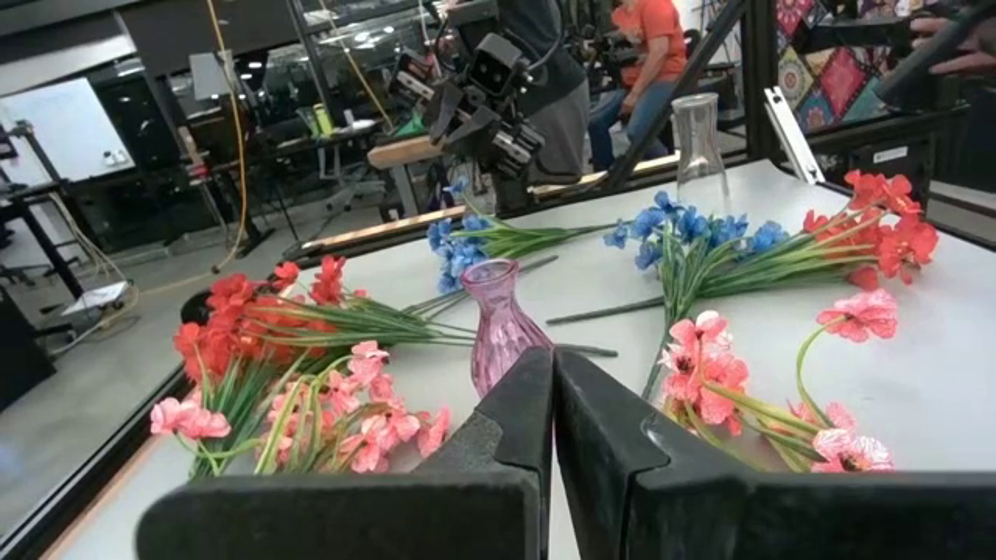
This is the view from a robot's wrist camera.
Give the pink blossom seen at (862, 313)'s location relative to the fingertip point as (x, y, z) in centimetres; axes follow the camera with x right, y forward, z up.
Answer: (18.7, 16.4, 0.3)
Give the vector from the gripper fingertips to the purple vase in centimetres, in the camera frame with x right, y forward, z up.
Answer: (-0.6, 21.2, -1.2)
